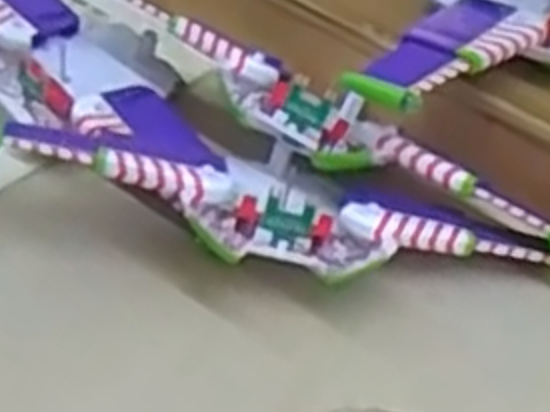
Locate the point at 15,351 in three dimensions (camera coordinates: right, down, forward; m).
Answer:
(-0.114, 0.063, 0.542)

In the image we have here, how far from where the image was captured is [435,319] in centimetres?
57.5

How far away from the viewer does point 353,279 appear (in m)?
0.57

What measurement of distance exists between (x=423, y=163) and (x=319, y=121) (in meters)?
0.06

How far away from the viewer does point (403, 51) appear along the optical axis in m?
0.62

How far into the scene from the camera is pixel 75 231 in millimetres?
608

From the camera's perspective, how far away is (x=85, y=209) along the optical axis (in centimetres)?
62.3

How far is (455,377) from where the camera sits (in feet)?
1.82

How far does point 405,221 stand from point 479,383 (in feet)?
0.28

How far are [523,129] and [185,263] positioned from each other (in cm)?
18.5

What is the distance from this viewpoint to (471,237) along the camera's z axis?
0.59m

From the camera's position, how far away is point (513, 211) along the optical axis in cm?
60.2

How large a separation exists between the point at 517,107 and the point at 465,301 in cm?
11.1

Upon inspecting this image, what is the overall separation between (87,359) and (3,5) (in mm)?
246

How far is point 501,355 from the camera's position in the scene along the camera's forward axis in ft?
1.85

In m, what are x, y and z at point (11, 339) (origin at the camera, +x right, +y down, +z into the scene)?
(-0.117, 0.059, 0.549)

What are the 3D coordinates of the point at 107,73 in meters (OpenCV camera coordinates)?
(-0.093, -0.074, 0.678)

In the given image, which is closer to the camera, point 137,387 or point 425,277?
point 137,387

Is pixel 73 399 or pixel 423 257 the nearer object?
pixel 73 399

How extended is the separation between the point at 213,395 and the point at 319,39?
0.809 feet
